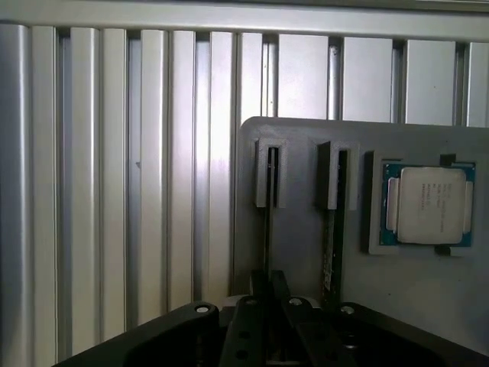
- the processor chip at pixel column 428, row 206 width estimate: 50 millimeters
